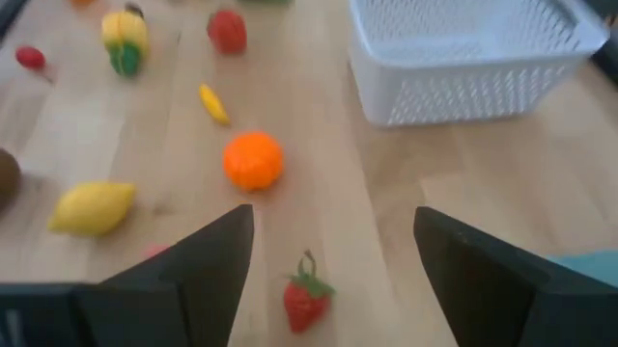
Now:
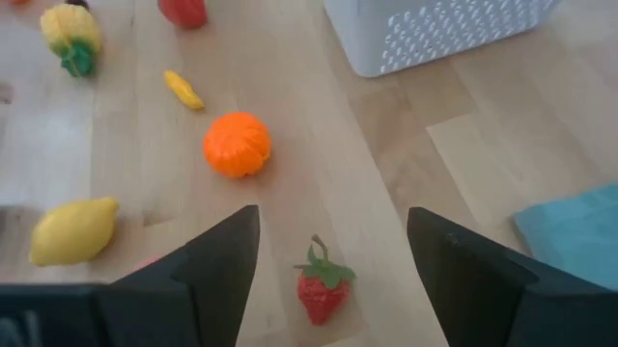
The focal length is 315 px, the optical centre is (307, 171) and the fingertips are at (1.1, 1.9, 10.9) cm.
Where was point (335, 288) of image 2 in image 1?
[319, 299]
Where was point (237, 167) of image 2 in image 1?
[249, 180]
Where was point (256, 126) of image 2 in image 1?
[272, 148]
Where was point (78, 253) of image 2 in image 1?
[91, 228]
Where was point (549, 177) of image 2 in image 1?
[519, 240]
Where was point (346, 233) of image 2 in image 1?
[334, 255]
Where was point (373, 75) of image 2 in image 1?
[381, 125]
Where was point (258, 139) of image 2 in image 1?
[272, 160]
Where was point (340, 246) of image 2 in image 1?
[327, 266]
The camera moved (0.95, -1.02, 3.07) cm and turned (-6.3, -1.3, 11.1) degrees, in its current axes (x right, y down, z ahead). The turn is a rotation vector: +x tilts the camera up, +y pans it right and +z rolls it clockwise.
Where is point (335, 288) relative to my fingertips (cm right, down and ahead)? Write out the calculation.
In image 1: (319, 299)
Lens distortion: small
Corrected for the turn = (319, 299) rotated by (6.3, 1.3, -11.1) degrees = (346, 255)
Shift in y = 255 − 288 = -33 px
Pixels from centre = 255 − 171 = 84 px
Depth = (focal length × move down − pixels from centre × move ahead) ÷ shift = (315 × (-1.02) − 84 × 3.07) ÷ (-33) = (-321.3 − 257.88) ÷ (-33) = -579.18 ÷ (-33) = 17.6 cm
Right of the camera = (x − centre x) × depth ÷ focal length = (335 − 307) × 17.6 ÷ 315 = 1.6 cm
Down from the camera = (y − centre y) × depth ÷ focal length = (288 − 171) × 17.6 ÷ 315 = 6.5 cm
From the fingertips = (right, down, depth) − fingertips = (1.6, 6.5, 17.6) − (1.1, 1.9, 10.9) = (0.5, 4.6, 6.7) cm
Would closing now pinch that exact spot? no
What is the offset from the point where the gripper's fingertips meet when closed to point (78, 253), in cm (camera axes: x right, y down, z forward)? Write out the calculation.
In image 1: (91, 228)
Lens distortion: small
Corrected for the turn = (91, 228) rotated by (6.3, 1.3, -11.1) degrees = (117, 231)
Shift in x = 117 − 78 = 39 px
Pixels from centre = 117 − 307 = -190 px
Depth = (focal length × move right − pixels from centre × move ahead) ÷ shift = (315 × 0.95 − (-190) × 3.07) ÷ 39 = (299.25 − (-583.3)) ÷ 39 = 882.55 ÷ 39 = 22.6 cm
Right of the camera ≈ -16.7 cm
Down from the camera ≈ 5.9 cm
From the fingertips = (right, down, depth) − fingertips = (-16.7, 5.9, 22.6) − (1.1, 1.9, 10.9) = (-17.8, 4.0, 11.7) cm
Would closing now pinch that exact spot? no
